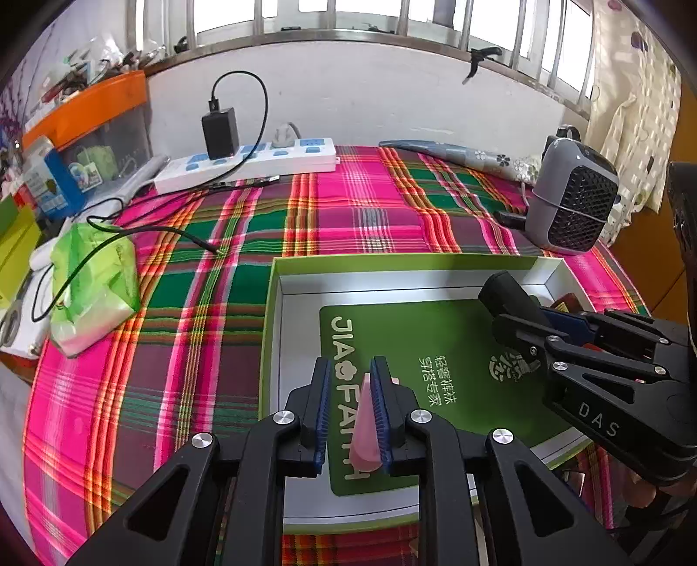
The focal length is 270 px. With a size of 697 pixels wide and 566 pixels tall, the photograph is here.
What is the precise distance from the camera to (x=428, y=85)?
404 millimetres

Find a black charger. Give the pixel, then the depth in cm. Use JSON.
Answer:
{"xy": [219, 130], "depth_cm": 26.3}

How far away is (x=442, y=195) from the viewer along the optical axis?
11.67 inches

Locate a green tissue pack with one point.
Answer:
[93,283]

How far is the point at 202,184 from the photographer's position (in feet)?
0.943

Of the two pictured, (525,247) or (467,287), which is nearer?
(467,287)

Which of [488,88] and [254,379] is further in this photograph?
[488,88]

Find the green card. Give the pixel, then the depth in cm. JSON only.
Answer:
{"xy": [435, 348], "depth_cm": 16.1}

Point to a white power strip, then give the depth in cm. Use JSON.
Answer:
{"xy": [248, 165], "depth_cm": 28.9}

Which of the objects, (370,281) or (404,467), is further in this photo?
(370,281)

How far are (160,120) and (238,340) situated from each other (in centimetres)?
56.3

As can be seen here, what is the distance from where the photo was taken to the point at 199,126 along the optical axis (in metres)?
0.414

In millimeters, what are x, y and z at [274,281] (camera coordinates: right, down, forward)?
(-43, -9, 153)

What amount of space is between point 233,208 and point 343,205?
119mm

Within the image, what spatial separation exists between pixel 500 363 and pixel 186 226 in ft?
1.006

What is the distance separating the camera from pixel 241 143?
46.0 cm

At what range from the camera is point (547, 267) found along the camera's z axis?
18.6 cm

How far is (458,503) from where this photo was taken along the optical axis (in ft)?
0.135

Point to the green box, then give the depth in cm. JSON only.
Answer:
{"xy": [272, 304], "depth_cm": 14.5}

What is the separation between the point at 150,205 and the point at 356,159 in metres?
0.295

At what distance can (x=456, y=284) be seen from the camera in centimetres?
19.0

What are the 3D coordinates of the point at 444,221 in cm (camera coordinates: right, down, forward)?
(9.5, -7.3, 24.4)
